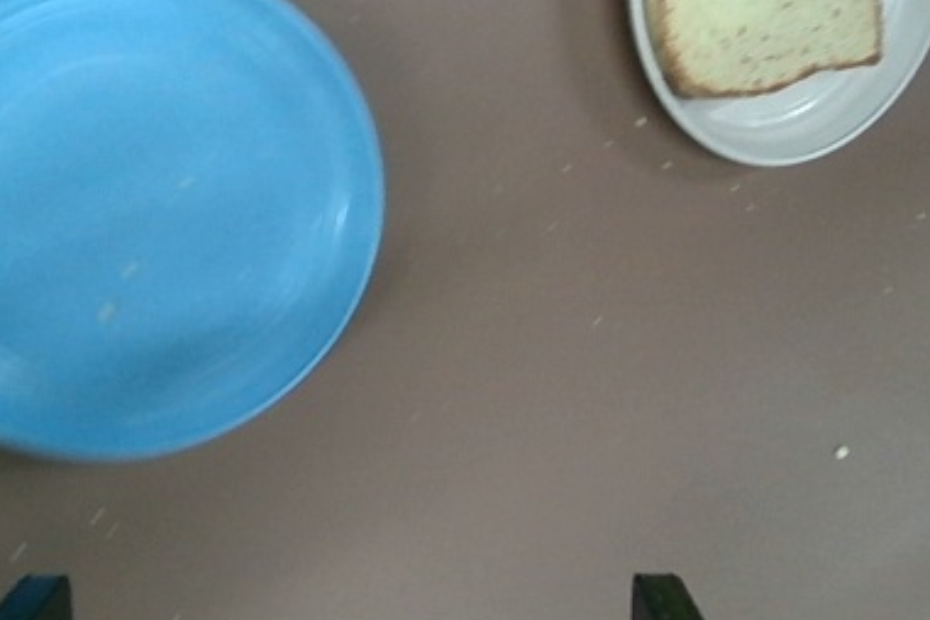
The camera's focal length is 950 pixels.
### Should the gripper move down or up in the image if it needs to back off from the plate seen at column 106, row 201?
down

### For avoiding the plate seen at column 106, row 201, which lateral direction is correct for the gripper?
right

